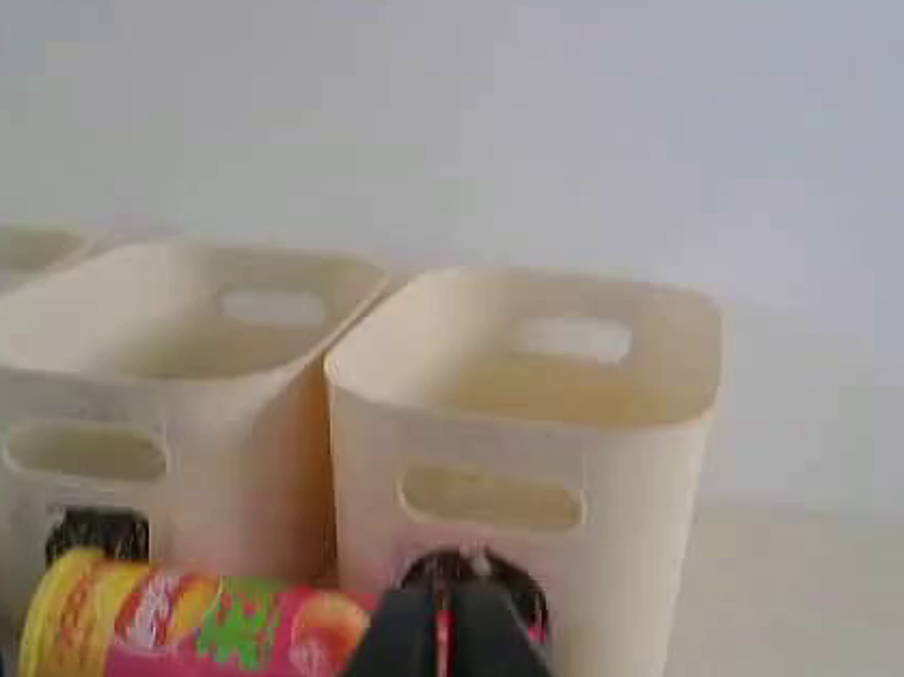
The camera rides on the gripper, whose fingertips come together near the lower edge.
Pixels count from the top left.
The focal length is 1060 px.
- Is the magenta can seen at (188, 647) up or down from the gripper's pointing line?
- down
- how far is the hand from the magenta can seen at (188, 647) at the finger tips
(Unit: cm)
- 33.6 centimetres
